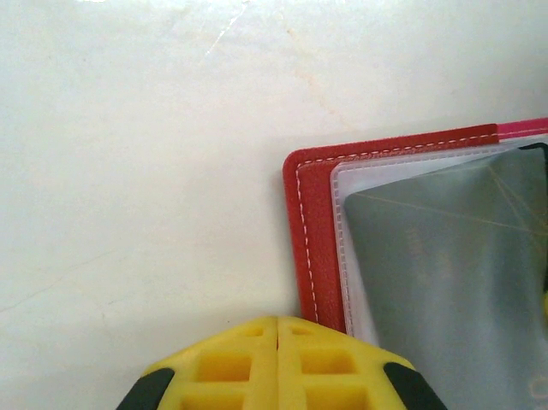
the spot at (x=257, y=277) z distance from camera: 87 mm
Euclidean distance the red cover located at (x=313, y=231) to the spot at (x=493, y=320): 51 mm
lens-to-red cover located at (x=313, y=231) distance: 80 mm
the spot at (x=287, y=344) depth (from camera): 72 mm
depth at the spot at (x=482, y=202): 81 mm
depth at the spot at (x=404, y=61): 87 mm
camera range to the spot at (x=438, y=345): 83 mm
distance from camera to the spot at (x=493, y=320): 83 mm
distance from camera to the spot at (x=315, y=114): 86 mm
